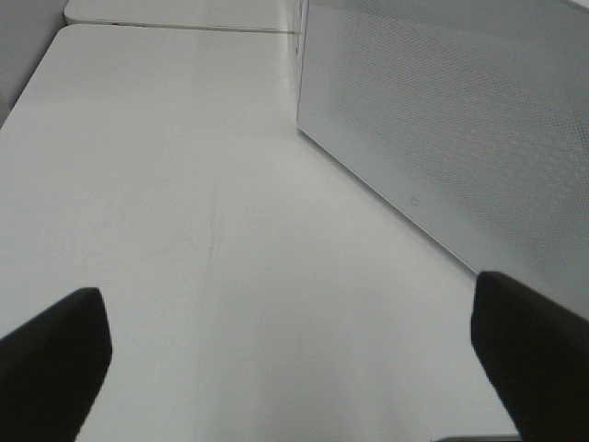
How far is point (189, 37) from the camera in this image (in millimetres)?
660

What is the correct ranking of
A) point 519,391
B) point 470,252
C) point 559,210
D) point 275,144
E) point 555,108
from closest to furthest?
point 519,391 → point 555,108 → point 559,210 → point 470,252 → point 275,144

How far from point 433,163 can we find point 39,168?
1.300ft

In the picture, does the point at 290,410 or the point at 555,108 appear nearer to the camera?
the point at 555,108

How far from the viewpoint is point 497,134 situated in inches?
13.00

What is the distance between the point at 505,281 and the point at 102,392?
0.32 metres

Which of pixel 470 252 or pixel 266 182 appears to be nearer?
pixel 470 252

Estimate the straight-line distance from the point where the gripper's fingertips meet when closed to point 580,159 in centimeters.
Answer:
25.7

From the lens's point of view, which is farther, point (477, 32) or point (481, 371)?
point (481, 371)

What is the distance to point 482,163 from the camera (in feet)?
1.15

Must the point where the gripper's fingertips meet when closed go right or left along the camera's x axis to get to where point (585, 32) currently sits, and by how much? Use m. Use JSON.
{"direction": "right", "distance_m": 0.164}

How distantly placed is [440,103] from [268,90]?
284mm

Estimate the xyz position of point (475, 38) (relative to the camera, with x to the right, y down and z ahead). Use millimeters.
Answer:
(123, -110, 310)

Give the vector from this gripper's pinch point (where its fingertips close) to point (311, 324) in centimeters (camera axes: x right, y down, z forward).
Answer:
(1.6, 7.3, 26.3)

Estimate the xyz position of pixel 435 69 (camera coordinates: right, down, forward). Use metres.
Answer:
(0.108, -0.099, 0.346)

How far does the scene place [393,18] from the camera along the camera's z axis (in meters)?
0.35

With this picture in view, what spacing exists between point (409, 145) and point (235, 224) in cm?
18.1

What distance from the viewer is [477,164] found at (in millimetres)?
356

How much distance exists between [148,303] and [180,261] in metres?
0.05

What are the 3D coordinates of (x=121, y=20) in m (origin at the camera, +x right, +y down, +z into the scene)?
(-0.251, -0.265, 0.674)

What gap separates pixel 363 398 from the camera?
0.35m

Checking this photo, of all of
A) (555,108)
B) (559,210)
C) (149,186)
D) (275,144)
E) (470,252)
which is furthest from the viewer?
(275,144)

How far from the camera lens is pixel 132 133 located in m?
0.52

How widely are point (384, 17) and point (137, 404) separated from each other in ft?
1.14

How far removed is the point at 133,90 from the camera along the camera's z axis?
0.57 meters

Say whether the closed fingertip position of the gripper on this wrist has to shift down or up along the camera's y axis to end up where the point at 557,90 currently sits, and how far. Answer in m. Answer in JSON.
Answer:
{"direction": "up", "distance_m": 0.100}

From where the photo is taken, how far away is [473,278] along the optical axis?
0.42 meters
